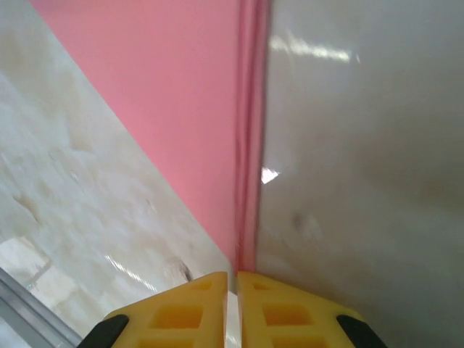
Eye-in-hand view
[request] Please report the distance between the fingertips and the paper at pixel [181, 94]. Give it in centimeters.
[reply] Looks like 6.2 centimeters.
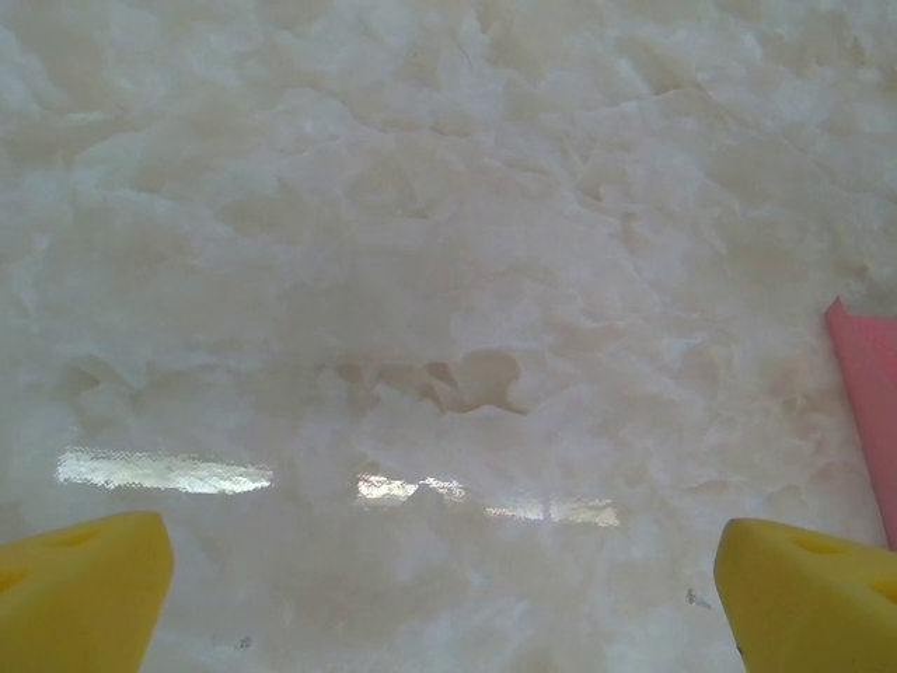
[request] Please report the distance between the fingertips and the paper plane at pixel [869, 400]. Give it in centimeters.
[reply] Looks like 25.7 centimeters.
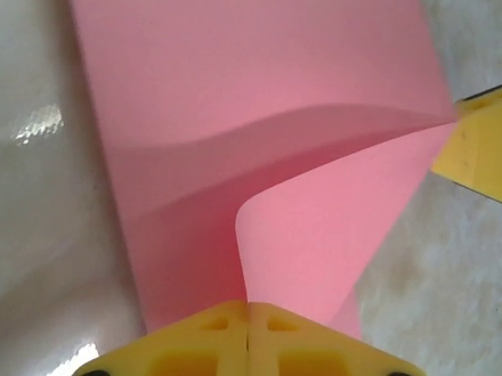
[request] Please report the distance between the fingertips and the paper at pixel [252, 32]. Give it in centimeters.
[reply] Looks like 9.5 centimeters.
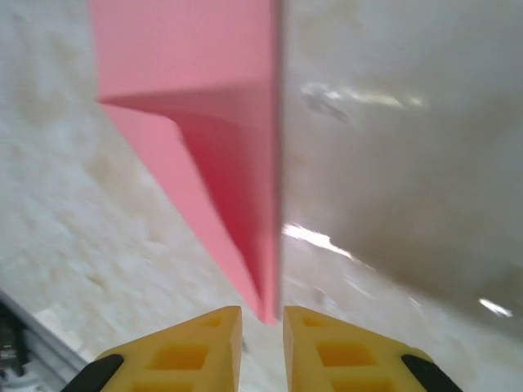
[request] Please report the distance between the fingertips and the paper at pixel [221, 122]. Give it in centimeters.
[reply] Looks like 7.6 centimeters.
